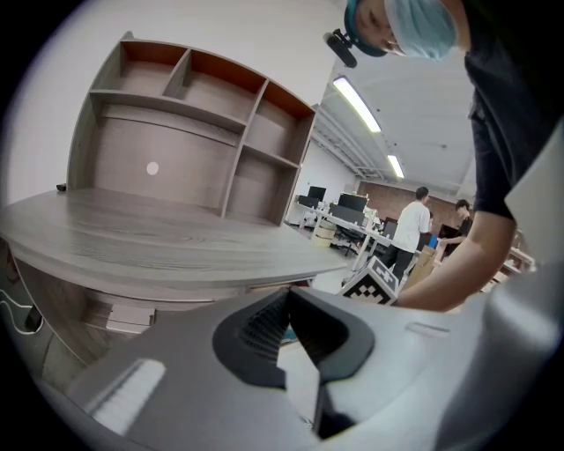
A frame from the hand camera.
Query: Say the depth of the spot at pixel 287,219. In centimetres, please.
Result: 367 cm
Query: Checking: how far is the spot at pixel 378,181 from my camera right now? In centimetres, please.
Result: 399 cm
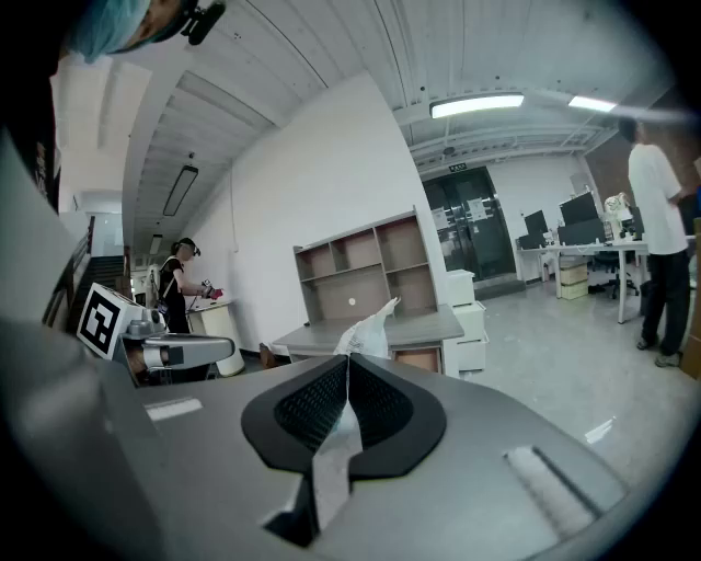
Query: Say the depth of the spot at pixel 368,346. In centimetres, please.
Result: 12 cm
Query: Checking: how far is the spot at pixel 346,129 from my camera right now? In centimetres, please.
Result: 105 cm
